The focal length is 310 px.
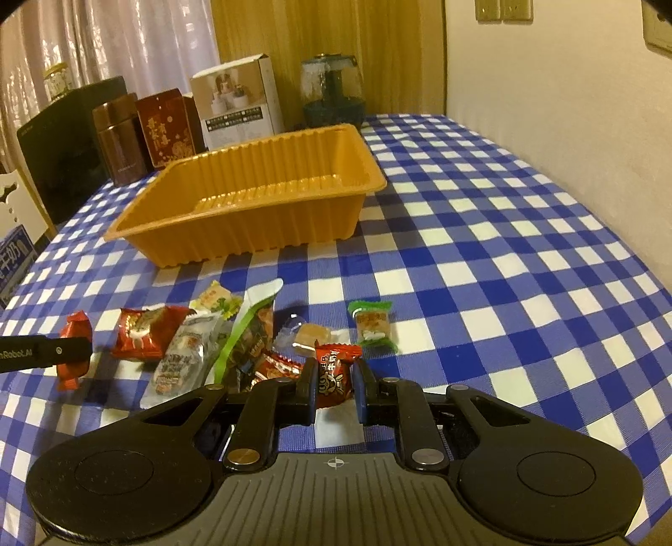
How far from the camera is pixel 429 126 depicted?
0.586 meters

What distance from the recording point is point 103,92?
0.614 m

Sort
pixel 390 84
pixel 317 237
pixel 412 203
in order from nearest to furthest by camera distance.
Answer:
pixel 317 237 → pixel 412 203 → pixel 390 84

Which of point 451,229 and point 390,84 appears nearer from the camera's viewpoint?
point 451,229

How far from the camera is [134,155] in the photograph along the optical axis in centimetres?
52.4

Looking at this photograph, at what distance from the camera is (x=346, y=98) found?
1.703 feet

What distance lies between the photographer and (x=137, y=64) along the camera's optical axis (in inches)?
40.06

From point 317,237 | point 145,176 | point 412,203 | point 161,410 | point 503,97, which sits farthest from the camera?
point 145,176

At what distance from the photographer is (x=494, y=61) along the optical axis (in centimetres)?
40.9

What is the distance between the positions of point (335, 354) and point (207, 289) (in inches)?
6.16

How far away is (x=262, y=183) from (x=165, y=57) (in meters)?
1.367

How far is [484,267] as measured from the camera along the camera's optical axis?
254 mm

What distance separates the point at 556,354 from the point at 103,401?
0.343 meters

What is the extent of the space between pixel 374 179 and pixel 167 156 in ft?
1.735

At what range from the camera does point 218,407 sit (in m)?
0.078

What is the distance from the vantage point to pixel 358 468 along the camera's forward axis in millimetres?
55

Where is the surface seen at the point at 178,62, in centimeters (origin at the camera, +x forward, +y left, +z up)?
(108.5, 76.5, 111.1)

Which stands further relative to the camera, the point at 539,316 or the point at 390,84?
the point at 390,84

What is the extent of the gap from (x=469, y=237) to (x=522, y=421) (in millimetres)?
254

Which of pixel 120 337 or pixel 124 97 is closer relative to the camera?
pixel 120 337

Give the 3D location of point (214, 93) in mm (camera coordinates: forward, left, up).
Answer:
(456, 219, 357)

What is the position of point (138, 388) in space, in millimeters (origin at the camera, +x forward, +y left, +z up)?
(196, 150, -74)

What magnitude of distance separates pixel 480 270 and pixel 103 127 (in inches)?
28.38
